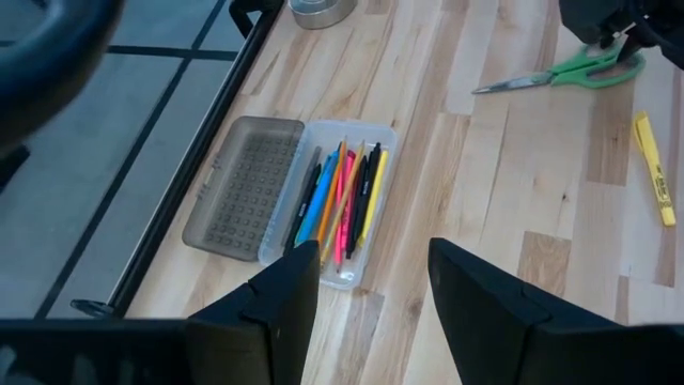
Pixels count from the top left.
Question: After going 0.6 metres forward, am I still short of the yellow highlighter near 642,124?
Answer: Nope.

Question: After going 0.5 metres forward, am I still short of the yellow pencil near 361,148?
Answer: Nope.

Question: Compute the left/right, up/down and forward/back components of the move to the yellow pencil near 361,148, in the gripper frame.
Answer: Right: 0.012 metres, then down: 0.045 metres, then forward: 0.370 metres.

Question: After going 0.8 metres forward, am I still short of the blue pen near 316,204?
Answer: Nope.

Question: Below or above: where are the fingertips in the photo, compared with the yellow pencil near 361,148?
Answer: Below.

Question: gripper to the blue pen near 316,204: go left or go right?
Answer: Left.

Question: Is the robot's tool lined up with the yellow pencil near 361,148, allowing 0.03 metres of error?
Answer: Nope.

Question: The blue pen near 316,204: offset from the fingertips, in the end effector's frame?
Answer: Left: 0.048 metres, then down: 0.112 metres, then forward: 0.330 metres.

